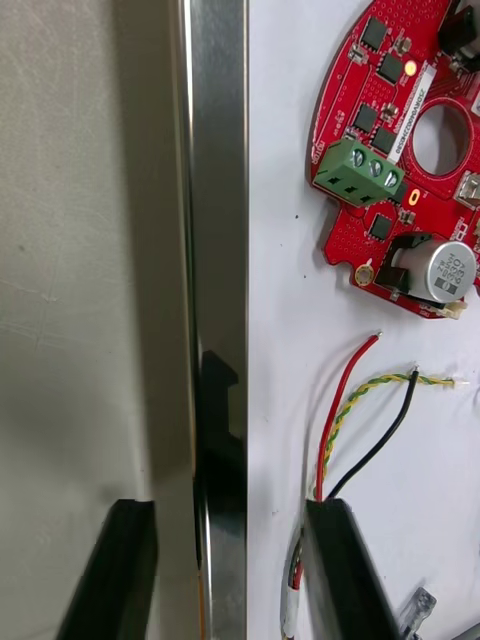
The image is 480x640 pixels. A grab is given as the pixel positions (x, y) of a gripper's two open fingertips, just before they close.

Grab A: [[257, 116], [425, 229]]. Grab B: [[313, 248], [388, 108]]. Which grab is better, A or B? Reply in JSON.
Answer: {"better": "B", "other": "blocked"}

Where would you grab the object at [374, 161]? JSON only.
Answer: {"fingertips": [[316, 235], [380, 119]]}

